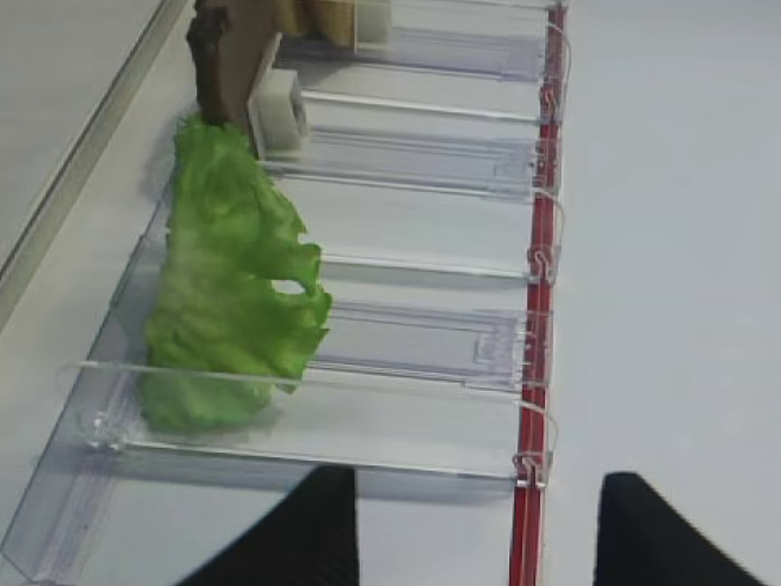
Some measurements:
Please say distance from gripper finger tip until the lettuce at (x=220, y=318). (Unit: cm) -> That's about 19.9 cm.
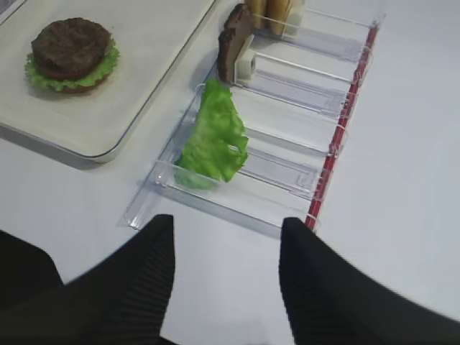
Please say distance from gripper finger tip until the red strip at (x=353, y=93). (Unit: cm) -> That's about 38.1 cm.
